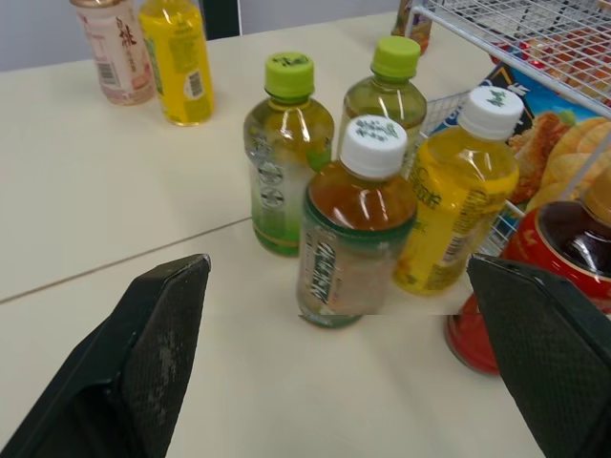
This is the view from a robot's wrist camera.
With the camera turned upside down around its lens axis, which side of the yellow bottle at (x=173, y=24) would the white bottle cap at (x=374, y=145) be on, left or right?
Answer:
left
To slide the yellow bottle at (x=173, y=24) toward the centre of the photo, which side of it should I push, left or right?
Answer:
left
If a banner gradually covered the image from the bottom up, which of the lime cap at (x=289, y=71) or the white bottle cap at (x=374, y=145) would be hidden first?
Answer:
the white bottle cap
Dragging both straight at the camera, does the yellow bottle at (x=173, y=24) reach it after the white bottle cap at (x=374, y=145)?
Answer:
yes
